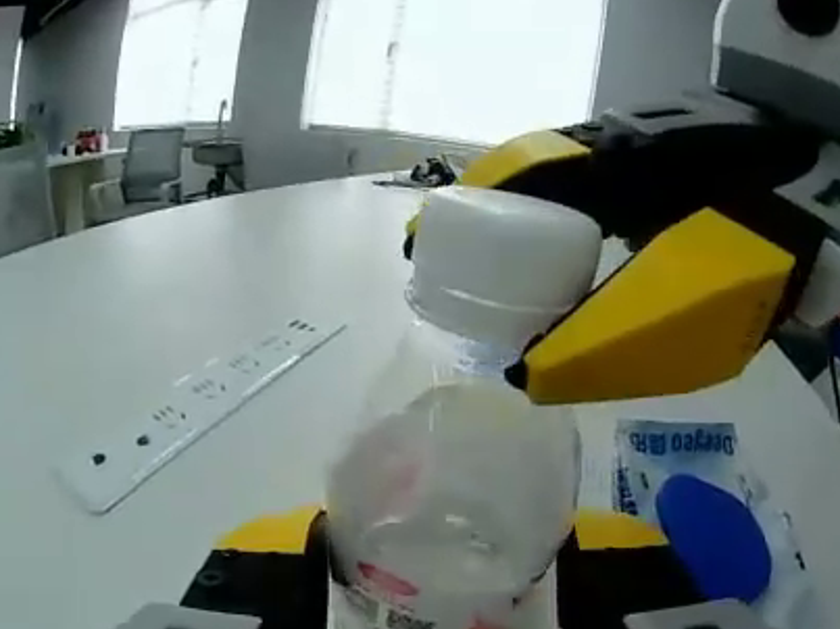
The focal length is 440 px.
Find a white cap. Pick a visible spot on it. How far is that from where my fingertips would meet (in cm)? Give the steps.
Where the fingertips would meet: at (434, 486), depth ~ 12.4 cm
White cap: at (505, 261), depth ~ 6.4 cm
Forward = object depth - fingertip depth = 6.4 - 12.4 = -6.0 cm
Right of the fingertips ~ 1.2 cm
Down from the fingertips ~ -5.9 cm
Distance = sqrt(forward**2 + right**2 + down**2) = sqrt((-6.0)**2 + 1.2**2 + (-5.9)**2) = 8.5 cm
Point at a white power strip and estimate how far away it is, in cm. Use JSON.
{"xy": [117, 463], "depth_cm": 19.7}
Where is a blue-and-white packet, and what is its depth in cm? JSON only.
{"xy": [653, 448], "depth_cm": 27.5}
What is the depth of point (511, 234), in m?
0.063
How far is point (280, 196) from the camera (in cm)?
99.6
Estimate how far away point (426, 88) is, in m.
2.287
